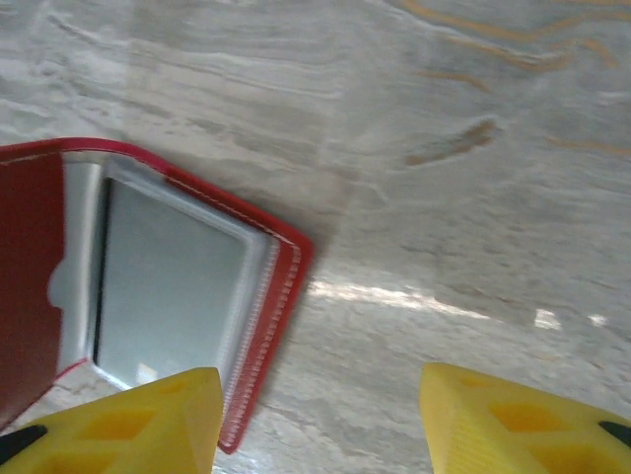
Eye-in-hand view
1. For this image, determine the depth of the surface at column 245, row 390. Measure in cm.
14.9 centimetres
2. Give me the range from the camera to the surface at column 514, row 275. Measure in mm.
105 millimetres
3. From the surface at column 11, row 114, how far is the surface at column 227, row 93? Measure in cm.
10.0 centimetres
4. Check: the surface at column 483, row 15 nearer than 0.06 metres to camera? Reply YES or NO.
NO
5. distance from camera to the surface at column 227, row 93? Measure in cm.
11.7 centimetres
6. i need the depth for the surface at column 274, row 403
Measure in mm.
152 millimetres
